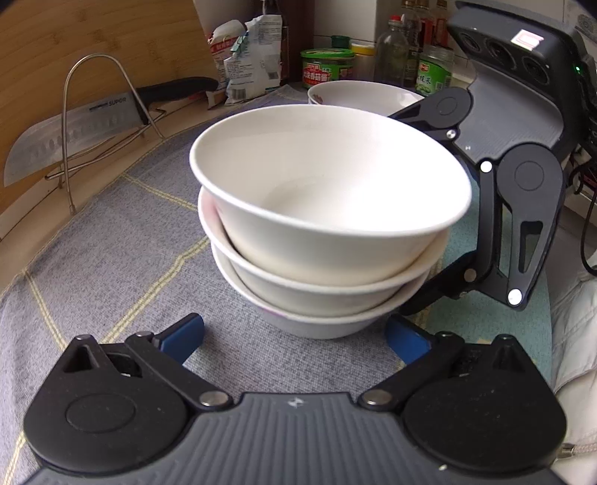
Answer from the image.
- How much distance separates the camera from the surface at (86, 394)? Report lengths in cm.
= 4.7
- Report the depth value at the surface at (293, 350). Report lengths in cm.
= 14.2
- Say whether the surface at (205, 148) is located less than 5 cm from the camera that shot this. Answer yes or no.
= No
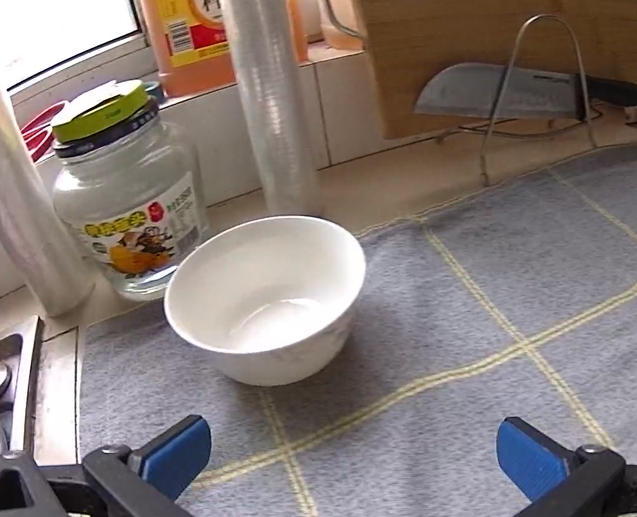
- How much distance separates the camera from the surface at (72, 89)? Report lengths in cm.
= 42.4
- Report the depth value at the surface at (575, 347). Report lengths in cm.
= 23.5
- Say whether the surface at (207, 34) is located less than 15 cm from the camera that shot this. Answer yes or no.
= No
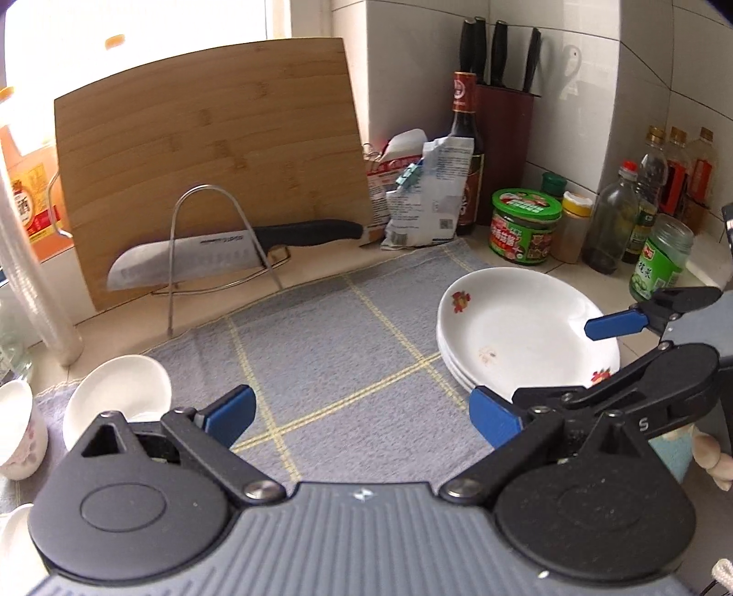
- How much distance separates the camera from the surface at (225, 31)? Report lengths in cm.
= 39.2
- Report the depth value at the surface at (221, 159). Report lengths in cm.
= 31.5
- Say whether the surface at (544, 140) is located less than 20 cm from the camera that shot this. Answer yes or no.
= No
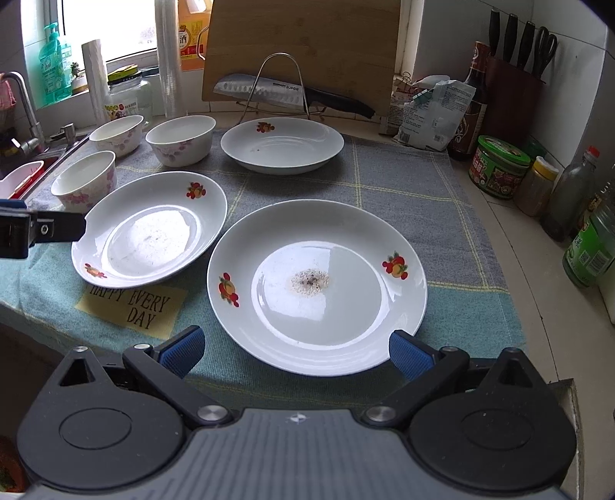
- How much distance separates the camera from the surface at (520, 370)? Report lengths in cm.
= 6.5
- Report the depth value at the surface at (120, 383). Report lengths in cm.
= 7.5
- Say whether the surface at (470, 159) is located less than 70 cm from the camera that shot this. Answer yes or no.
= Yes
